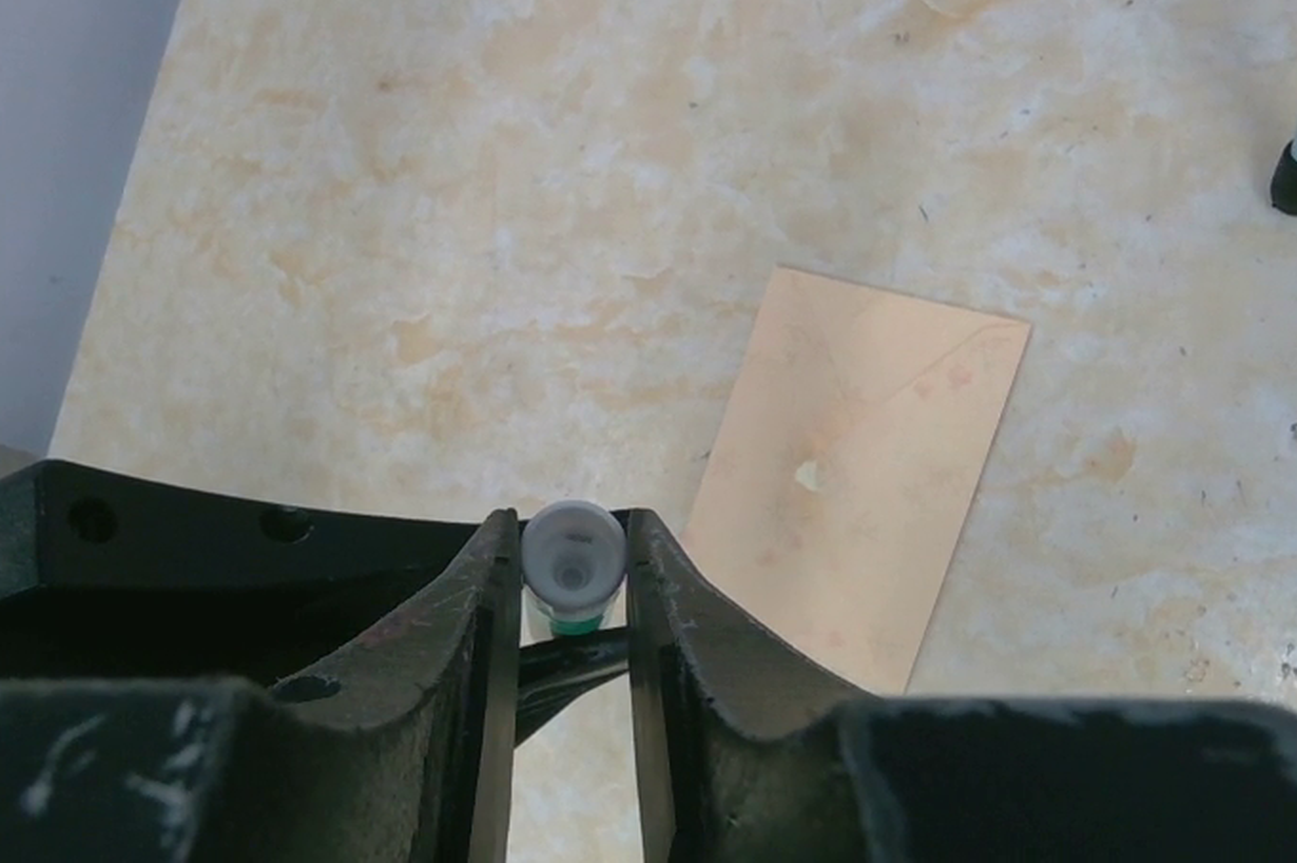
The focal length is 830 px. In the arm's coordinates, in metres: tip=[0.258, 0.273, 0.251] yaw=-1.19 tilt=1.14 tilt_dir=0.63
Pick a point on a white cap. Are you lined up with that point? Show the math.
White cap: pixel (573, 540)
Going straight down, the gripper lands at: (577, 525)
Offset right in the picture ≈ 0.000 m
Offset up in the picture ≈ -0.002 m
Picture right, in the arm's axes = (cos(yaw), sin(yaw)) = (cos(-1.19), sin(-1.19)) = (0.372, -0.928)
Picture up, in the arm's axes = (-sin(yaw), cos(yaw)) = (0.928, 0.372)
Move = offset right × picture right + offset up × picture up = 0.000 × (0.372, -0.928) + (-0.002) × (0.928, 0.372) = (-0.002, -0.001) m
New position = tip + move = (0.258, 0.273) + (-0.002, -0.001) = (0.256, 0.272) m
Length of the move = √((-0.002)² + (-0.001)²) = 0.002 m
Lined up (within 0.02 m)? 0.002 < 0.02, so yes
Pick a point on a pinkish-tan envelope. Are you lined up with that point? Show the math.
Pinkish-tan envelope: pixel (875, 377)
Going straight down, the gripper lands at: (577, 525)
Offset right in the picture ≈ 0.020 m
Offset up in the picture ≈ 0.078 m
Picture right, in the arm's axes = (cos(yaw), sin(yaw)) = (cos(-1.19), sin(-1.19)) = (0.372, -0.928)
Picture up, in the arm's axes = (-sin(yaw), cos(yaw)) = (0.928, 0.372)
Move = offset right × picture right + offset up × picture up = 0.020 × (0.372, -0.928) + 0.078 × (0.928, 0.372) = (0.080, 0.010) m
New position = tip + move = (0.258, 0.273) + (0.080, 0.010) = (0.338, 0.283) m
Length of the move = √(0.080² + 0.010²) = 0.081 m
Lined up (within 0.02 m)? 0.081 ≥ 0.02, so no
